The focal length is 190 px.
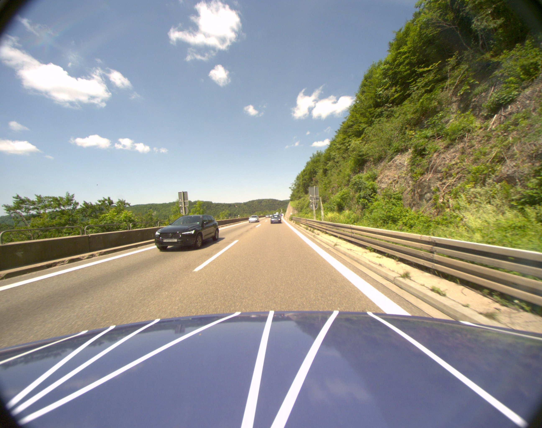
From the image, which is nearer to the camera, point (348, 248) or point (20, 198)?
point (348, 248)

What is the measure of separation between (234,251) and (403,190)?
397 inches

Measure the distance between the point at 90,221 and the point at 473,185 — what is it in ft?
69.1

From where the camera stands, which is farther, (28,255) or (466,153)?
(466,153)

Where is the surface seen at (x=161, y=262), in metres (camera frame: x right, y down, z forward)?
(-4.09, 1.70, 7.02)

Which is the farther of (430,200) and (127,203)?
(127,203)

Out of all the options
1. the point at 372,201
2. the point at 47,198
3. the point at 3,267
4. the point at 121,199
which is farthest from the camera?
the point at 121,199

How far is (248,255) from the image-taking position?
779 centimetres

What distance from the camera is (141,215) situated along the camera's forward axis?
861 inches

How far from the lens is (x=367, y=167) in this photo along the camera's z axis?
17634 mm

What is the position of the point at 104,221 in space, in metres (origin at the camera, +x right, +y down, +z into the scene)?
(-12.65, 0.40, 14.34)

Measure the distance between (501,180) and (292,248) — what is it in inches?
284

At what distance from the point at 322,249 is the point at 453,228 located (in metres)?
4.58

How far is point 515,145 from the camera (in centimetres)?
590

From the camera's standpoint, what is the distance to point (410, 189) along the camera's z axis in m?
10.6

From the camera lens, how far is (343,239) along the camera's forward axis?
8592mm

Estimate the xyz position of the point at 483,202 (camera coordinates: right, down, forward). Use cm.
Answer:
(648, -42, 584)

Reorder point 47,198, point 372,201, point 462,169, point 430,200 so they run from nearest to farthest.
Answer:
point 462,169
point 430,200
point 372,201
point 47,198

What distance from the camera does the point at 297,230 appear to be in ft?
59.2

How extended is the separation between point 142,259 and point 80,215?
11.5m

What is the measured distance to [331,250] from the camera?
8.12 meters

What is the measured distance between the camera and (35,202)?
42.5ft

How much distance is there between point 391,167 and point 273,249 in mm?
10268
